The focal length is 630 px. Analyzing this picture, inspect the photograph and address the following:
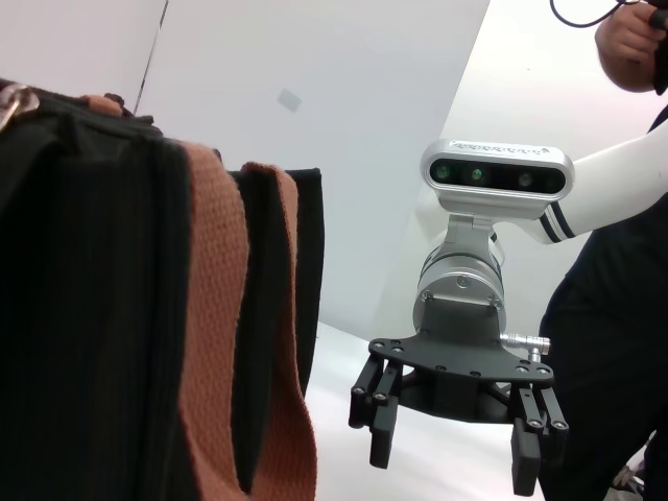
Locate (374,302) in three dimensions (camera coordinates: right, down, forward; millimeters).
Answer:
(64, 66, 859)

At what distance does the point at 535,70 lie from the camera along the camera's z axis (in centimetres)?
162.5

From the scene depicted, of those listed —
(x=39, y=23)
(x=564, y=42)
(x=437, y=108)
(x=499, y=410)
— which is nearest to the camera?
(x=499, y=410)

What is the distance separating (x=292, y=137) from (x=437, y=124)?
19.0cm

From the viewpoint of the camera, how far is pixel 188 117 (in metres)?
0.861

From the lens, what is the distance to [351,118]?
834 mm

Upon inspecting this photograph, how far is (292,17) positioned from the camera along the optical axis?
821 millimetres

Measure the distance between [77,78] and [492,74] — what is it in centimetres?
117.7

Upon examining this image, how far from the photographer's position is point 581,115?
1629mm

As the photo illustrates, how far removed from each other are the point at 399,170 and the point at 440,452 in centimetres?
38.1

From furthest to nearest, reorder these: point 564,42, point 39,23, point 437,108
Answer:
point 564,42 → point 437,108 → point 39,23

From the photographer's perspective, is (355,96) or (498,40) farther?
(498,40)

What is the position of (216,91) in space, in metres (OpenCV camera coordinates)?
(-0.147, -0.216, 0.851)

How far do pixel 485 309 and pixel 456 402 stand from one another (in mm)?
65

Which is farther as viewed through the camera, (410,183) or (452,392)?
(410,183)

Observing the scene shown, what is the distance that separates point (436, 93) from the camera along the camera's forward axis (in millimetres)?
818

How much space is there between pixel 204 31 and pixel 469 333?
0.639 metres

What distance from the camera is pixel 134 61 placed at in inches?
32.46

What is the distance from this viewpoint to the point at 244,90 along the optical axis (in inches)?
33.28

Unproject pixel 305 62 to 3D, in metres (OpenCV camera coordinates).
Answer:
(-0.028, -0.249, 0.829)

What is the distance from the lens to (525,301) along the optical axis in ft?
5.755

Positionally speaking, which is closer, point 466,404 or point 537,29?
point 466,404

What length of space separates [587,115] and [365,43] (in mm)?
1019
